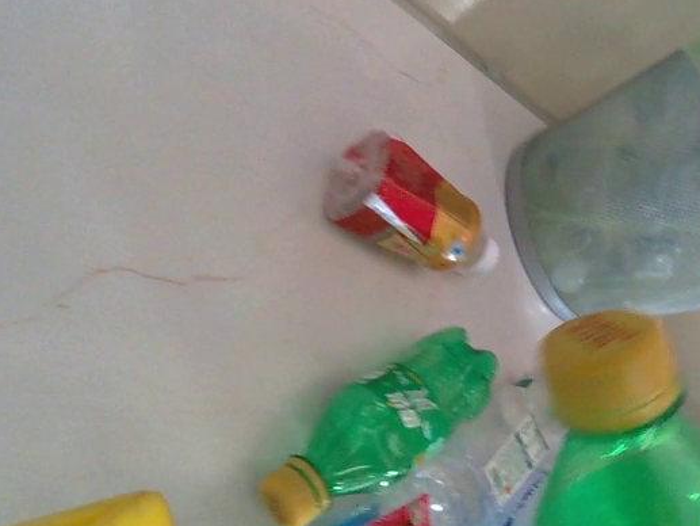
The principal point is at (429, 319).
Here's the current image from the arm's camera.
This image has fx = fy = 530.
Camera-frame coordinates of the green bottle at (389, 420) (x right, y down, z forward), in centimetres?
=> [-2.1, 5.2, 27.3]
